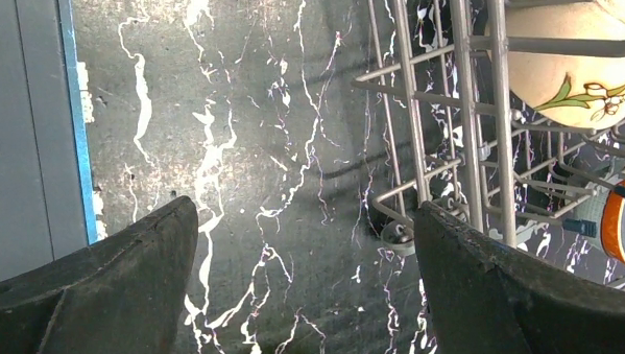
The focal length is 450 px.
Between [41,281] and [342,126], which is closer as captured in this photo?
[41,281]

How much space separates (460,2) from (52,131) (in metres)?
0.187

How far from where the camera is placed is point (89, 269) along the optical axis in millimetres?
86

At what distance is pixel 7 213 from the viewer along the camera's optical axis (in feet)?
0.664

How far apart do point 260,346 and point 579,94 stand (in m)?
0.283

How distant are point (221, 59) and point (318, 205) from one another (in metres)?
0.130

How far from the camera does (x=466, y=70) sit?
19.0 centimetres

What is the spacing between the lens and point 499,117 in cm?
18.3

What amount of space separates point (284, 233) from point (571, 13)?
0.234 meters

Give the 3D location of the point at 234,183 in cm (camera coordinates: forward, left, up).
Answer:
(30.2, 5.2, -0.4)

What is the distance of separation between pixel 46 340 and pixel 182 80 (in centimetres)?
22.1

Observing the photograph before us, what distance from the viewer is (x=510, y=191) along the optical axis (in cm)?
19.5

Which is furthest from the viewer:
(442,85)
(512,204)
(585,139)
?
(585,139)

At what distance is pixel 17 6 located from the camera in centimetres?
18.3

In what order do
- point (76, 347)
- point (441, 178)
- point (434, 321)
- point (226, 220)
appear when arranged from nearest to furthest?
point (76, 347) < point (434, 321) < point (226, 220) < point (441, 178)

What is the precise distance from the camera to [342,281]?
37.5 centimetres

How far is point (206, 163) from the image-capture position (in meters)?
0.289

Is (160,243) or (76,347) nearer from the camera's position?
(76,347)

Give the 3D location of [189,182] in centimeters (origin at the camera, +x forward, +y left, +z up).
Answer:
(28.7, 7.8, -0.3)

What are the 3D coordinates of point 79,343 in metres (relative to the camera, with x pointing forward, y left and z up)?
(0.075, 0.038, -0.027)

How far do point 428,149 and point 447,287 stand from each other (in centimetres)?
28.2

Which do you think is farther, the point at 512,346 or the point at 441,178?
the point at 441,178

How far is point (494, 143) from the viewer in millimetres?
418
